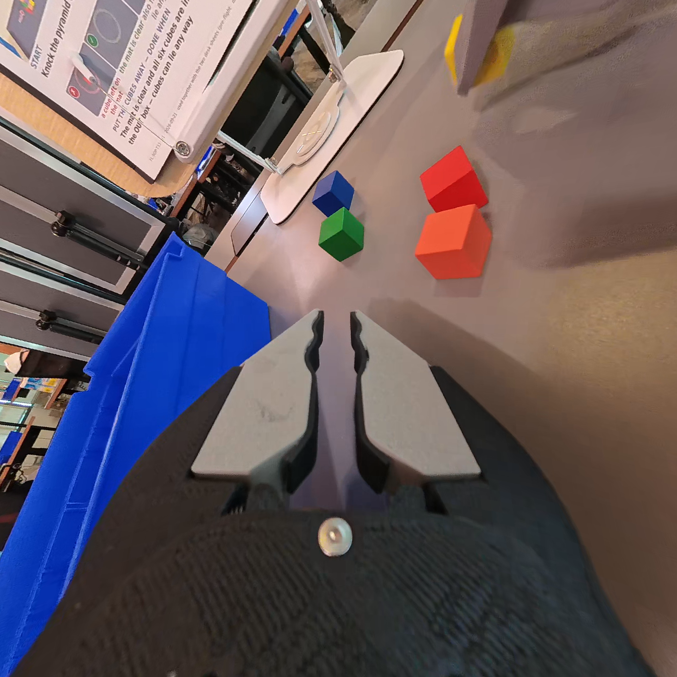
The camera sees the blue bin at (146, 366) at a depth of 0.148 m.
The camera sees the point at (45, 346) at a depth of 0.799 m.
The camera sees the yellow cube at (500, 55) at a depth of 0.149 m.
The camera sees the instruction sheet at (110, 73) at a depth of 0.233 m.
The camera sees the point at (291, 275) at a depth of 0.288 m.
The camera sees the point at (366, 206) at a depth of 0.241 m.
